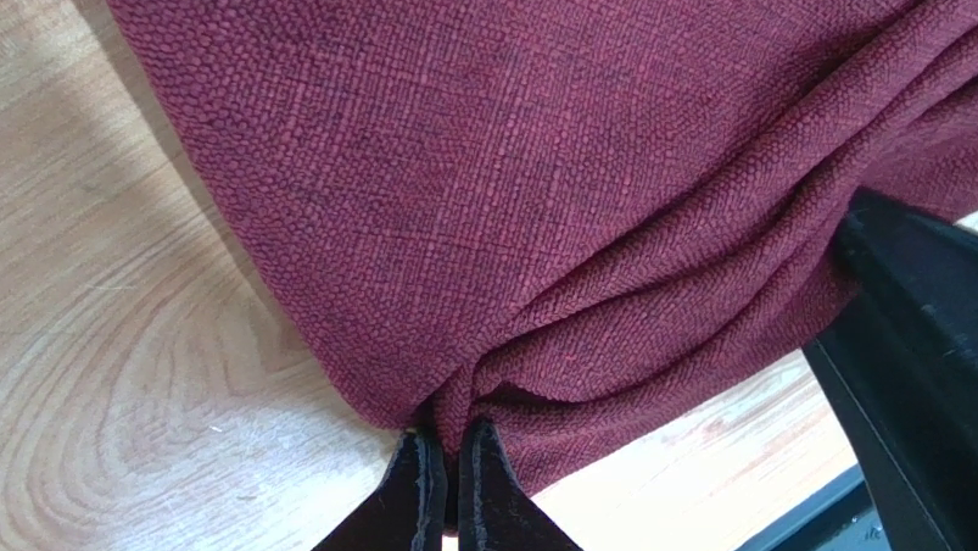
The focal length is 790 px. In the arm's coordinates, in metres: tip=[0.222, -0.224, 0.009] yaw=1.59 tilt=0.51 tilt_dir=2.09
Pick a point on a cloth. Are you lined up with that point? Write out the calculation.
Cloth: at (540, 105)
Going straight down, the gripper lands at: (441, 424)
Gap right in the image ≈ 0.014 m
Gap up in the image ≈ 0.063 m
Image right, in the arm's axes = (cos(yaw), sin(yaw)) = (cos(1.59), sin(1.59)) = (-0.019, 1.000)
Image up, in the arm's axes = (-sin(yaw), cos(yaw)) = (-1.000, -0.019)
Move = gap right × image right + gap up × image up = 0.014 × (-0.019, 1.000) + 0.063 × (-1.000, -0.019) = (-0.063, 0.013) m
Goal = tip + move = (0.222, -0.224) + (-0.063, 0.013) = (0.159, -0.211) m
Length of the move = √((-0.063)² + 0.013²) = 0.064 m
Lined up (within 0.02 m)? 0.064 ≥ 0.02, so no
